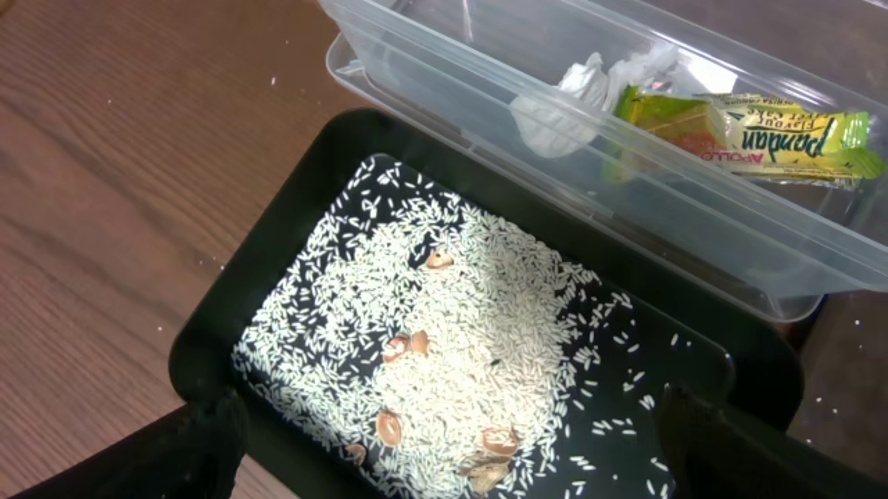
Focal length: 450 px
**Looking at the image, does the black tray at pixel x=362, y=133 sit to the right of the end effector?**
nope

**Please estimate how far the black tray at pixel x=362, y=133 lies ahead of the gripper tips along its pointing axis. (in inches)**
About 8.1 inches along the axis.

